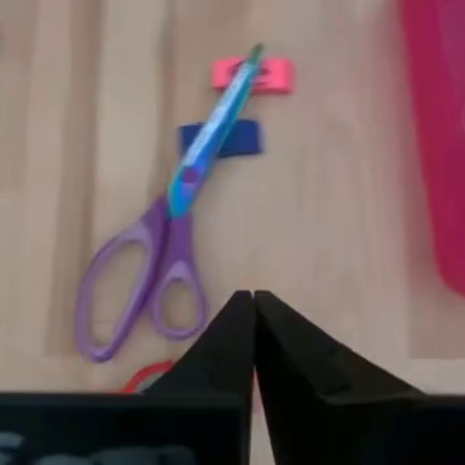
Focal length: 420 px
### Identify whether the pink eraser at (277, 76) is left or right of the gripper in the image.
The pink eraser at (277, 76)? right.

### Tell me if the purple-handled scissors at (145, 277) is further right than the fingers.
No

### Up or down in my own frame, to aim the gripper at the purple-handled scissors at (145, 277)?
You'd move down.

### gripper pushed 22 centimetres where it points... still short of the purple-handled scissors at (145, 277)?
No

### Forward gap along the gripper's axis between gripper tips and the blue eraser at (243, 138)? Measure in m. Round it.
The blue eraser at (243, 138) is 0.16 metres ahead.

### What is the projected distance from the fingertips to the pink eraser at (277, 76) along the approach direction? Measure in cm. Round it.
About 18 centimetres, forward only.

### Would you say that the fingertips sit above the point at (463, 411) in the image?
Yes.

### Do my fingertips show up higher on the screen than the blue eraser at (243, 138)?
No.

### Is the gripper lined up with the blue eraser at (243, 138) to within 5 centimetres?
Yes

